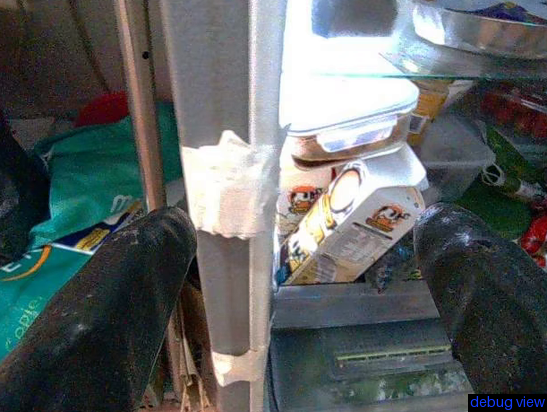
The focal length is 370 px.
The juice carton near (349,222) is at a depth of 0.37 meters.
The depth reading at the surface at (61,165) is 0.48 meters.
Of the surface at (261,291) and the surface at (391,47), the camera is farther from the surface at (391,47).
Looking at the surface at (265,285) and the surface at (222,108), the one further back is the surface at (265,285).
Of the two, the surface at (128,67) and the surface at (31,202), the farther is the surface at (31,202).
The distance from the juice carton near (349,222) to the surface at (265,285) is 0.20 meters.
